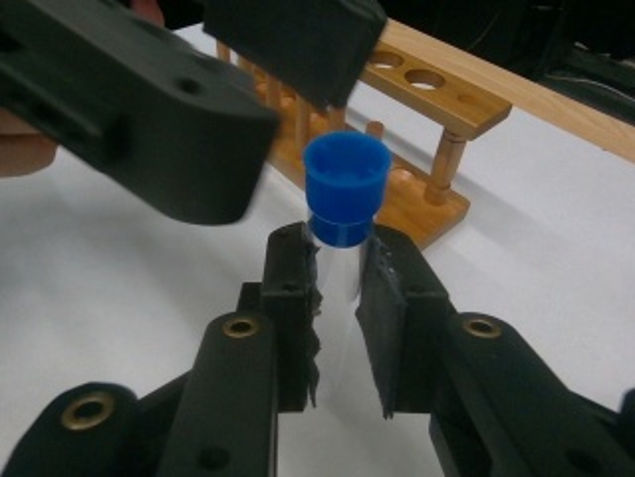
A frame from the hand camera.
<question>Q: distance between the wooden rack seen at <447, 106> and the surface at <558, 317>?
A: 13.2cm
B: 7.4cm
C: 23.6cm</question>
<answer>A</answer>
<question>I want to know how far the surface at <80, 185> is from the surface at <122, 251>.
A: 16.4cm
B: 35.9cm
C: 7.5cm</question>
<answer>C</answer>
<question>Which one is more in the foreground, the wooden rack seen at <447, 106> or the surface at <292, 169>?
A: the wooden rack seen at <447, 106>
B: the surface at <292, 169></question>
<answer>A</answer>
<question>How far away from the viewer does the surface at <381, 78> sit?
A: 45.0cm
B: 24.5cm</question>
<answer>B</answer>
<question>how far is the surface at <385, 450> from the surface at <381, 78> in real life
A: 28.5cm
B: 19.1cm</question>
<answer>B</answer>
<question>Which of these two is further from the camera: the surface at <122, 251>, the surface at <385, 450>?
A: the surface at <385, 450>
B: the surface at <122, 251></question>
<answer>B</answer>
